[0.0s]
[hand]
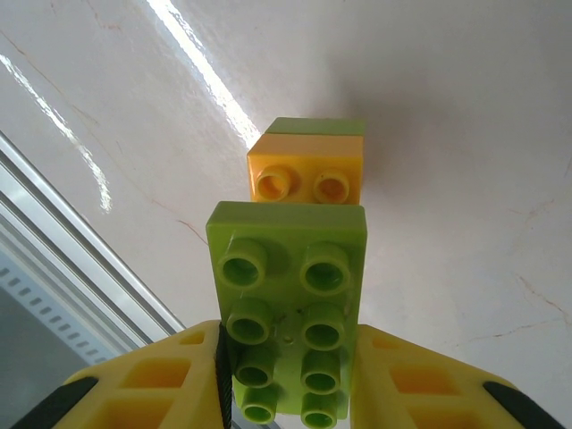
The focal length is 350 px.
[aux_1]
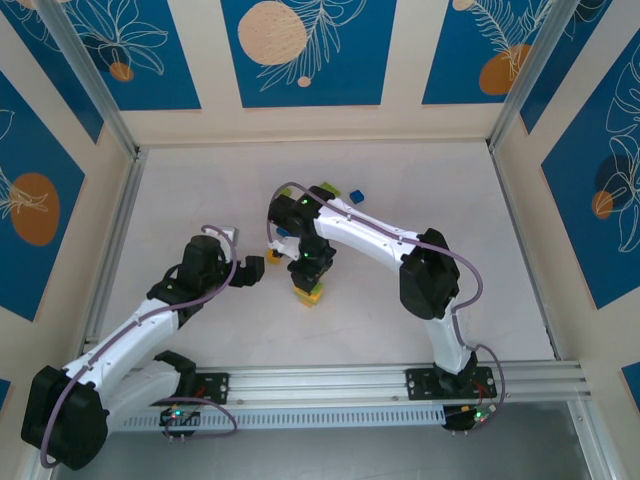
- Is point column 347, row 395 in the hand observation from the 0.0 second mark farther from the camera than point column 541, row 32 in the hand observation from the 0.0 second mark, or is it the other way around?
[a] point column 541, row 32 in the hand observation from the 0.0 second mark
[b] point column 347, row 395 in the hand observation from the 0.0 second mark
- [a] point column 541, row 32 in the hand observation from the 0.0 second mark
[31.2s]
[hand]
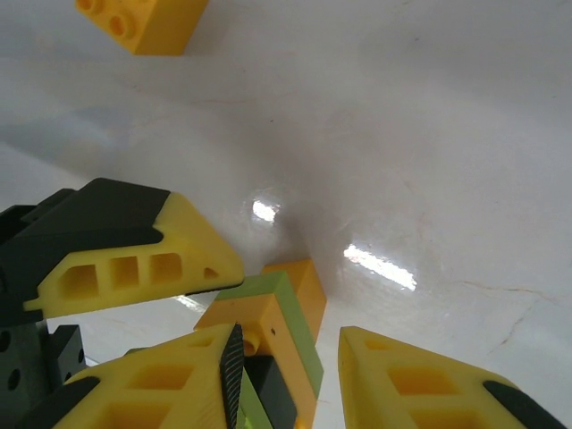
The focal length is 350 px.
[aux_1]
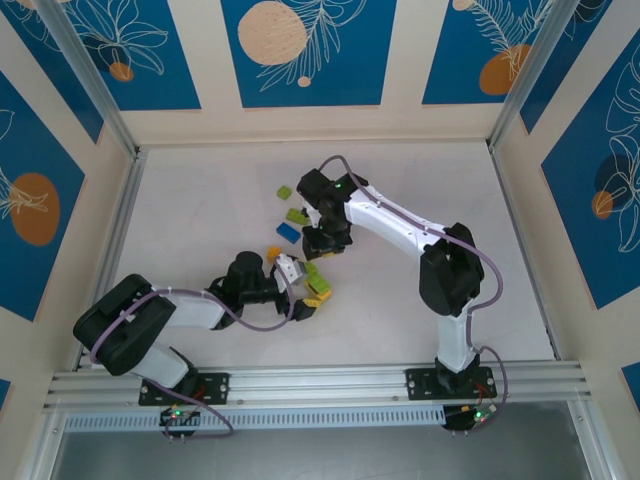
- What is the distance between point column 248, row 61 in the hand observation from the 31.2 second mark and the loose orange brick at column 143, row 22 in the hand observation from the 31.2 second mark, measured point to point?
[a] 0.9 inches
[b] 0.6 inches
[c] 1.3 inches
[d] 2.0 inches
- [d] 2.0 inches
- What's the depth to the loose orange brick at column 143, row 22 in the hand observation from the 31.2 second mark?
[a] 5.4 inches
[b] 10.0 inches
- [a] 5.4 inches
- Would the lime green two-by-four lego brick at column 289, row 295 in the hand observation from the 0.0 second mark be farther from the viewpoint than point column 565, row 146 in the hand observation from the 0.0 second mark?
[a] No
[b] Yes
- [a] No
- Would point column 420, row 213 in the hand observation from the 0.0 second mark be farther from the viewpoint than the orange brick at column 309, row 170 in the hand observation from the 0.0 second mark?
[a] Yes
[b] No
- [a] Yes
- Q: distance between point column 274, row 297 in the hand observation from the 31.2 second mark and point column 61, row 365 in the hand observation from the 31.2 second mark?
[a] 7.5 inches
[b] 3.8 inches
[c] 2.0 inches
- [b] 3.8 inches
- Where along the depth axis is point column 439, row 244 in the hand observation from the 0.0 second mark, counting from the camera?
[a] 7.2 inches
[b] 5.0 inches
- [a] 7.2 inches
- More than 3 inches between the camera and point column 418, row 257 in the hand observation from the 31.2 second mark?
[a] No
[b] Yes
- [b] Yes
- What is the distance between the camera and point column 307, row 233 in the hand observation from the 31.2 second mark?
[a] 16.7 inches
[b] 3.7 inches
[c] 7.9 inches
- [c] 7.9 inches
